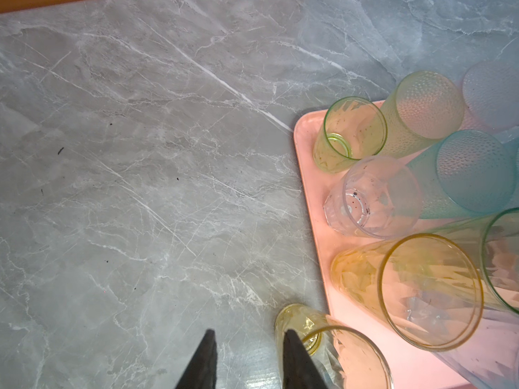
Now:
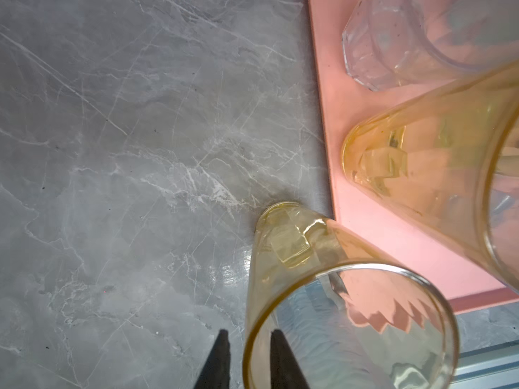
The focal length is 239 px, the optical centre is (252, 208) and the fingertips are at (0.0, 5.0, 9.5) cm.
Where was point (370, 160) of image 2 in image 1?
[345, 278]
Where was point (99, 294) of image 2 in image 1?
[153, 376]
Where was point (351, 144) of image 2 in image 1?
[335, 266]
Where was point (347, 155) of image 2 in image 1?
[334, 273]
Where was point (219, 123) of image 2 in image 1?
[253, 250]
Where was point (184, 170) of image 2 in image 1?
[228, 279]
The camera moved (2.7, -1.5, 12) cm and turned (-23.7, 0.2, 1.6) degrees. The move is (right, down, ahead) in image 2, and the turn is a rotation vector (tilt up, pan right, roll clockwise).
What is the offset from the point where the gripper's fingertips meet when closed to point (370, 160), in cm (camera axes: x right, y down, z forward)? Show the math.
Match in image 1: (345, 278)
Lens distortion: small
Without the rotation = (345, 278) rotated by (23.7, -0.2, -1.6) degrees = (342, 175)
Parallax in x = 342 - 370 = -28 px
Pixels from centre = 342 - 252 = 90 px
Depth = (focal length × move right - pixels from centre × move ahead) / parallax = (239 × 2.7 - 90 × 12) / (-28) = (645.3 - 1080) / (-28) = -434.7 / (-28) = 15.5 cm
Right of the camera = (x - centre x) × depth / focal length = (370 - 252) × 15.5 / 239 = 7.7 cm
Down from the camera = (y - centre y) × depth / focal length = (160 - 208) × 15.5 / 239 = -3.1 cm
From the fingertips = (right, down, depth) - fingertips = (7.7, -3.1, 15.5) - (0.0, 5.0, 9.5) = (7.7, -8.1, 6.0) cm
Between the fingers? no
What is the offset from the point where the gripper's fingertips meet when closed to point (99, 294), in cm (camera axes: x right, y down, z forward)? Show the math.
Match in image 1: (153, 376)
Lens distortion: small
Without the rotation = (153, 376) rotated by (23.7, -0.2, -1.6) degrees = (171, 258)
Parallax in x = 171 - 99 = 72 px
Pixels from centre = 171 - 252 = -81 px
Depth = (focal length × move right - pixels from centre × move ahead) / parallax = (239 × 2.7 - (-81) × 12) / 72 = (645.3 - (-972)) / 72 = 1617.3 / 72 = 22.5 cm
Right of the camera ≈ -14.4 cm
Down from the camera ≈ 7.6 cm
From the fingertips = (right, down, depth) - fingertips = (-14.4, 7.6, 22.5) - (0.0, 5.0, 9.5) = (-14.4, 2.6, 13.0) cm
Between the fingers? no
